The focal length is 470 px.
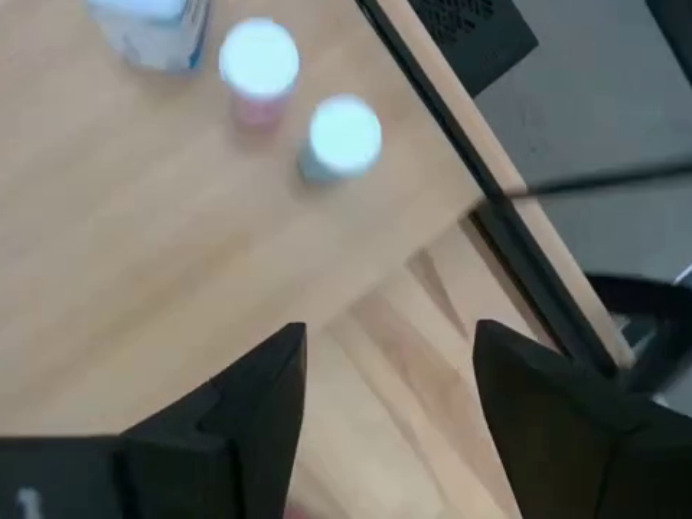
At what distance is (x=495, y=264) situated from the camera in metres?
0.301

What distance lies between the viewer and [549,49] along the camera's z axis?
4.001 ft

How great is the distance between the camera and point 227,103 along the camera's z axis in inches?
8.67

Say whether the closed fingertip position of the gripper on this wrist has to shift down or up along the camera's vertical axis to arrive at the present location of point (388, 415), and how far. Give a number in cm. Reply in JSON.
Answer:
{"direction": "down", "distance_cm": 7.8}

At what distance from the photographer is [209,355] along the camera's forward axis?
224mm

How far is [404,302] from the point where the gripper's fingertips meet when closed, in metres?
0.183

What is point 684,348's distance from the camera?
28.1cm

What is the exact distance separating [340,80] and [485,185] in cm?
10.1

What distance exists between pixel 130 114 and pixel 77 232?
0.058 metres

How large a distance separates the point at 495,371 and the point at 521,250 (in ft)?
0.692

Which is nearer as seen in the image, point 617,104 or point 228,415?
point 228,415

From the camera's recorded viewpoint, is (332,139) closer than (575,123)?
Yes

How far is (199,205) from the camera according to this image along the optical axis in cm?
22.0

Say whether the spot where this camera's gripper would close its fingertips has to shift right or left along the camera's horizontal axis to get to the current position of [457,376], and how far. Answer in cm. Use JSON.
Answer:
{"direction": "right", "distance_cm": 6.0}

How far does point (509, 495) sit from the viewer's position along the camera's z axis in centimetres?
31.2

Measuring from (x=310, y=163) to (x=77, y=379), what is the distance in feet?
0.473

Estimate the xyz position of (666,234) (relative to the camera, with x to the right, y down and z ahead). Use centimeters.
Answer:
(90.6, -7.1, 131.2)

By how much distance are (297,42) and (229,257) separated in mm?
108

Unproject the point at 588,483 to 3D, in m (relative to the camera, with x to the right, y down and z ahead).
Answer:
(0.033, 0.030, 0.063)

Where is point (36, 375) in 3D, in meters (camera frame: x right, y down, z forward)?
(-0.138, 0.052, 0.209)

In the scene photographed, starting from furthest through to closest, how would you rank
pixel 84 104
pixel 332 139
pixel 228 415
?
pixel 84 104, pixel 332 139, pixel 228 415

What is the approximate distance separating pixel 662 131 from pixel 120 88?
4.919 ft

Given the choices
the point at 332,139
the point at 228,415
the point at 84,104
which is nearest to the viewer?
the point at 228,415

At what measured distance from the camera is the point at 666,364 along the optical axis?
0.284 meters

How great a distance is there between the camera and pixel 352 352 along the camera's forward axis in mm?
285

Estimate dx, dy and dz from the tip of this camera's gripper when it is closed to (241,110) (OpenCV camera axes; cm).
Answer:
(-5.5, -8.2, 9.0)

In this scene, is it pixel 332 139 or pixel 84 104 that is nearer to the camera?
pixel 332 139
